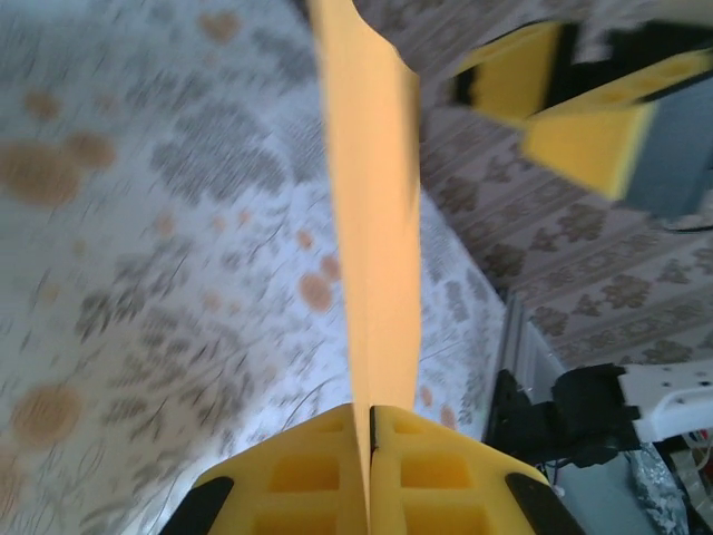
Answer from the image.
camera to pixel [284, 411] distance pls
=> About 31.4 centimeters
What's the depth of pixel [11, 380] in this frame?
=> About 20.8 centimeters
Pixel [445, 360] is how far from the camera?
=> About 50.6 centimeters
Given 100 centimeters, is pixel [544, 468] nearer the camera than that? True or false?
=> True
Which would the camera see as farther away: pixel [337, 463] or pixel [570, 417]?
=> Pixel [570, 417]
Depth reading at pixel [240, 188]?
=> About 38.3 centimeters
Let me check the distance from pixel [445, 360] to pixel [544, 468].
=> About 19.5 centimeters
